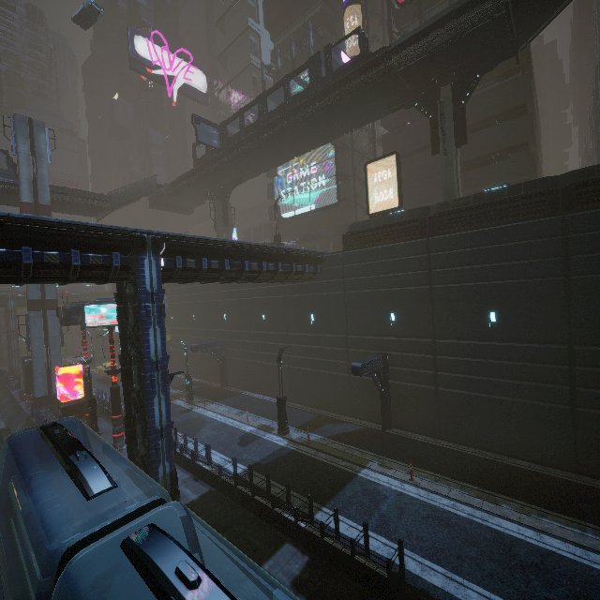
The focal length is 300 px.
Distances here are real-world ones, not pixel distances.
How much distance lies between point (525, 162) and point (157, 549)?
30274 millimetres

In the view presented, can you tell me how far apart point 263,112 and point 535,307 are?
83.8 ft

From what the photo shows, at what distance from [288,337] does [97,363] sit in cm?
4109

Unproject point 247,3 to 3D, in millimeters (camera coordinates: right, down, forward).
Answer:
(-8601, -49051, 49594)

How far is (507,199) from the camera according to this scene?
1531 centimetres

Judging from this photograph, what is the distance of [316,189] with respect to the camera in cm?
3556

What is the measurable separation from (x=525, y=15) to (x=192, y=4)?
68588 mm

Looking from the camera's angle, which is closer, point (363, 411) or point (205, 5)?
point (363, 411)

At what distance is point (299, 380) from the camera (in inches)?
986

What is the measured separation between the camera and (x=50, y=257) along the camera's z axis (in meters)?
10.5

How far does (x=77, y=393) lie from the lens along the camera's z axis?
30203 mm

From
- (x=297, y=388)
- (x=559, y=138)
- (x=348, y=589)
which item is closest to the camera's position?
(x=348, y=589)

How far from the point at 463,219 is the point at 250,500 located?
691 inches

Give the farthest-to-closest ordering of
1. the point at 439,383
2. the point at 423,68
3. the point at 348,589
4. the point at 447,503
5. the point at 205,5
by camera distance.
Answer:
the point at 205,5
the point at 423,68
the point at 439,383
the point at 447,503
the point at 348,589

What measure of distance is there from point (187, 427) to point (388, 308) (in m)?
16.5

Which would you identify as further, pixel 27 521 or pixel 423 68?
pixel 423 68

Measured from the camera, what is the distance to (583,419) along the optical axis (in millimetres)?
13539

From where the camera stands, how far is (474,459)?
50.8 feet

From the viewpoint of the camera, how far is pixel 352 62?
68.6 ft

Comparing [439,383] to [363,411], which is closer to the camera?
[439,383]

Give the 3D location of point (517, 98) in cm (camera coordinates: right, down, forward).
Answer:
(1679, -1555, 2320)

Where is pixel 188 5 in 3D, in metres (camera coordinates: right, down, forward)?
(-22.13, -58.72, 59.75)

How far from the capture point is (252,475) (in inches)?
552
